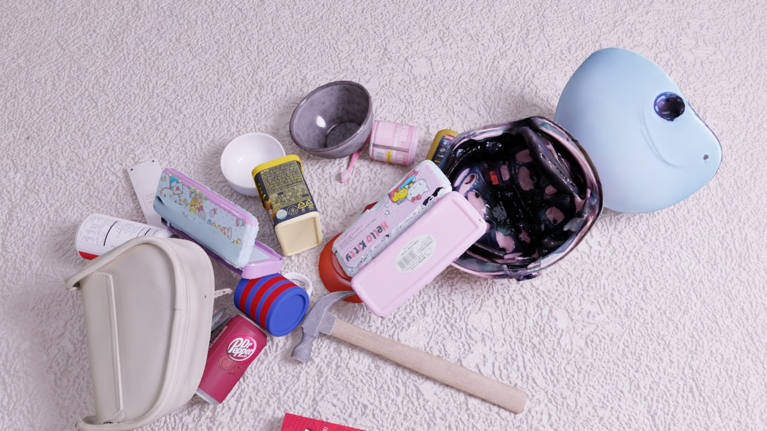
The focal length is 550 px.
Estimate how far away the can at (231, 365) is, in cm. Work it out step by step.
Opposite edges: (254, 323), (199, 397)
Real size ≈ 12.6 cm
Size in pixels = sqrt((254 - 199)^2 + (397 - 323)^2) = 92 px
Distance = focal length * real size / size in pixels = 550 * 12.6 / 92 = 75.3 cm
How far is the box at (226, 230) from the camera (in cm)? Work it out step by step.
Opposite edges: (157, 186), (280, 268)
Real size ≈ 21.2 cm
Size in pixels = sqrt((280 - 157)^2 + (268 - 186)^2) = 148 px
Distance = focal length * real size / size in pixels = 550 * 21.2 / 148 = 78.8 cm
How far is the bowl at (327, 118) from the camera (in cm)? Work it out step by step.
Opposite edges: (289, 121), (373, 120)
Real size ≈ 13.9 cm
Size in pixels = sqrt((373 - 289)^2 + (121 - 120)^2) = 84 px
Distance = focal length * real size / size in pixels = 550 * 13.9 / 84 = 91.0 cm
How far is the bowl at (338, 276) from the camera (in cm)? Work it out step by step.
Opposite edges: (337, 234), (358, 303)
Real size ≈ 11.0 cm
Size in pixels = sqrt((358 - 337)^2 + (303 - 234)^2) = 72 px
Distance = focal length * real size / size in pixels = 550 * 11.0 / 72 = 84.0 cm
